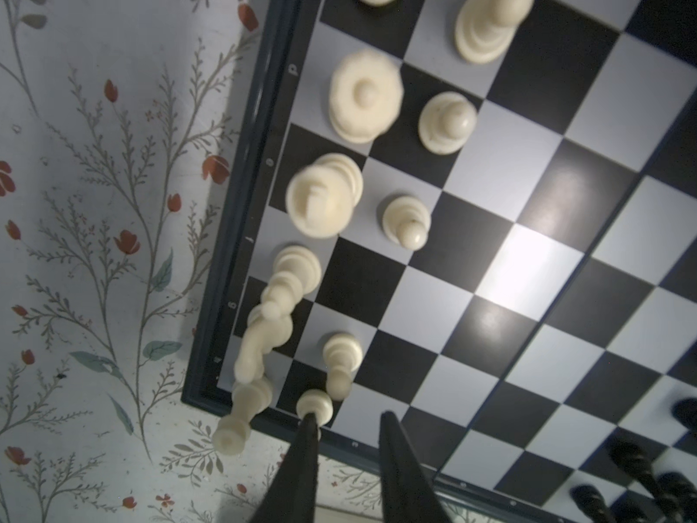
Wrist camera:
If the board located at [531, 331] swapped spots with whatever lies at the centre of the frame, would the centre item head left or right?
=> Right.
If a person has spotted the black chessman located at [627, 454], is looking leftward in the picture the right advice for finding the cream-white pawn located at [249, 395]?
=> Yes.
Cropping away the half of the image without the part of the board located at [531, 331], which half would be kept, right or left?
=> Right.
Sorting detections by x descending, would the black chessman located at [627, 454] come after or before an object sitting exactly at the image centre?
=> Before.
